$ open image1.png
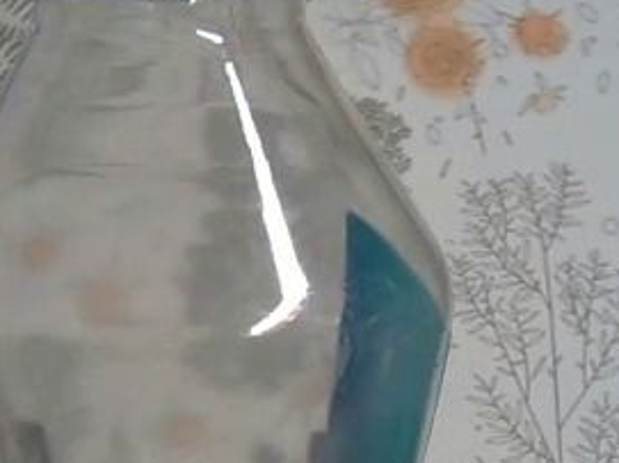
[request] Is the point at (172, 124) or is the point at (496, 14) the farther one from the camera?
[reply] the point at (496, 14)
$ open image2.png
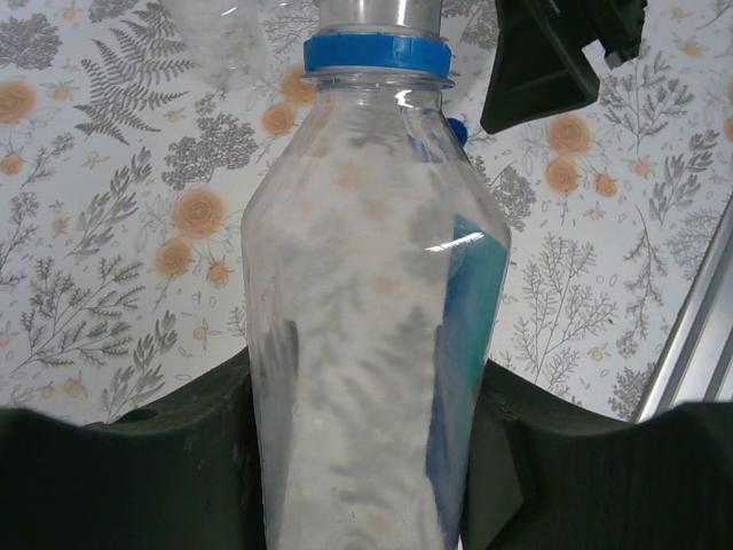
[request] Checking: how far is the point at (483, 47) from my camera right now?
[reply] 41.1cm
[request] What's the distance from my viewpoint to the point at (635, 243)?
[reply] 37.6cm
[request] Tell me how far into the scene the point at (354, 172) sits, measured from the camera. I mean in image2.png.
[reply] 8.0cm
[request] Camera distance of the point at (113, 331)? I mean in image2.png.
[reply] 34.5cm
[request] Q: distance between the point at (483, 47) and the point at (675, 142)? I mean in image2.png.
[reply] 19.2cm
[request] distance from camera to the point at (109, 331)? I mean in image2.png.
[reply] 34.4cm
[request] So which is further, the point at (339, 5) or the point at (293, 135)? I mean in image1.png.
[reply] the point at (339, 5)
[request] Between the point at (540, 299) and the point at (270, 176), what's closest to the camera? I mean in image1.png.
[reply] the point at (270, 176)
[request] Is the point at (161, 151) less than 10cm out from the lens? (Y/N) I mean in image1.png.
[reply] Y
